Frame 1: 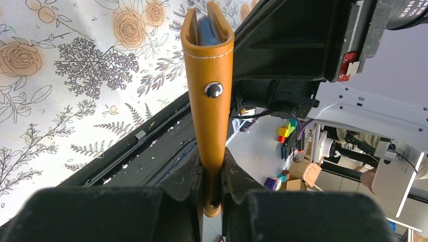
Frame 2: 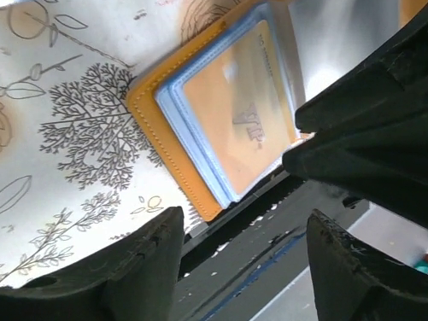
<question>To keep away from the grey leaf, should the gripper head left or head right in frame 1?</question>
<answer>right</answer>
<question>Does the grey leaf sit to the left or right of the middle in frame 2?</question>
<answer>left</answer>
